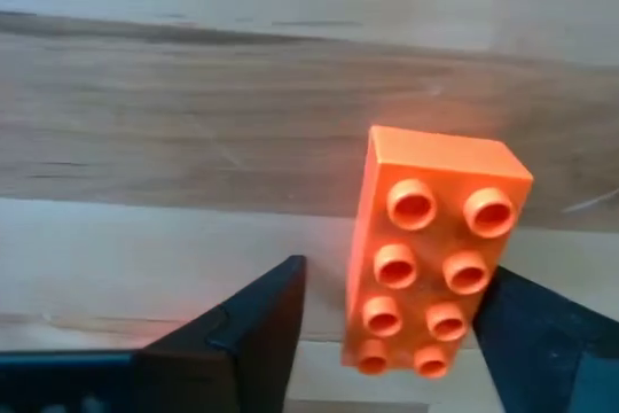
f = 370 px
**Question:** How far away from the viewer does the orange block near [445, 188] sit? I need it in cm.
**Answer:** About 7.0 centimeters from the camera.

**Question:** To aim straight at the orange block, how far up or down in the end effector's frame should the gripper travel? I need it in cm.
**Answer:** Go 3.4 centimeters up.

